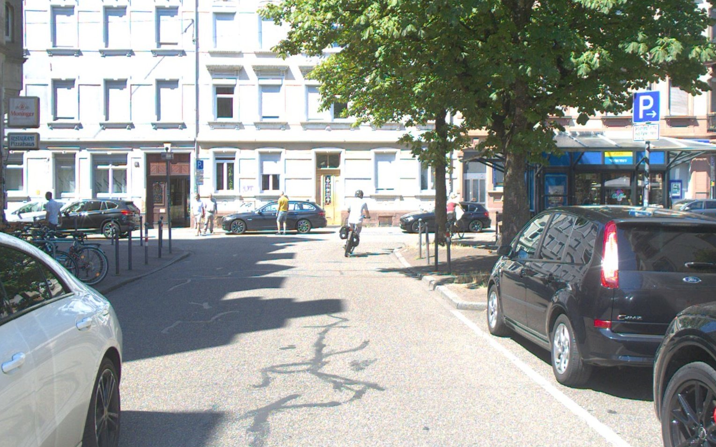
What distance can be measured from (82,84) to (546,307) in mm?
35788

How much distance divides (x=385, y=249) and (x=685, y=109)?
2405cm

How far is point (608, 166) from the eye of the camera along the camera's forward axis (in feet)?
67.9

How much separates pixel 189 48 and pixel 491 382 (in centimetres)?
3506

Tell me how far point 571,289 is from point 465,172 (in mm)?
33891

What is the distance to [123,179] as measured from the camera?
3953cm

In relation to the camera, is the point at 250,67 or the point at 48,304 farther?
the point at 250,67

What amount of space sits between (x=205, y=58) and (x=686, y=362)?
1456 inches

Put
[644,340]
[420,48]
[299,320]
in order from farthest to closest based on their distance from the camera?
1. [420,48]
2. [299,320]
3. [644,340]

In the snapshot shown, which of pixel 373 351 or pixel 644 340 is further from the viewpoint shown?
pixel 373 351

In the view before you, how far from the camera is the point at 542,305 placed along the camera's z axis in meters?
7.58

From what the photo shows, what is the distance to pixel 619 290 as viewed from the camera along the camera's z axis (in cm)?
629

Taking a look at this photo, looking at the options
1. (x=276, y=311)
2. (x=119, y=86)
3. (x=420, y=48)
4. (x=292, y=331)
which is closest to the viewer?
(x=292, y=331)

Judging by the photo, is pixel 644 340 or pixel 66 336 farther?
pixel 644 340

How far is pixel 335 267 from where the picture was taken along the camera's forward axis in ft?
60.1

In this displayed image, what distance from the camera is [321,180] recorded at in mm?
39777

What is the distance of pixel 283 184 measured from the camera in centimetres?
3943

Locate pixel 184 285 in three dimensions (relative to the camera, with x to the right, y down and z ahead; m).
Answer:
(-3.39, 1.15, 14.83)

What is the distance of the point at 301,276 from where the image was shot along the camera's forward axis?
640 inches

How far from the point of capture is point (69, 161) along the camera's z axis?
39223mm

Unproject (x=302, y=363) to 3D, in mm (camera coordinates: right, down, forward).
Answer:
(-538, 1305, 7415)

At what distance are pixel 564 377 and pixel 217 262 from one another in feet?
47.2

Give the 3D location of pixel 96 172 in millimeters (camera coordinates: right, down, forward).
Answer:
(-13584, -2506, 39232)
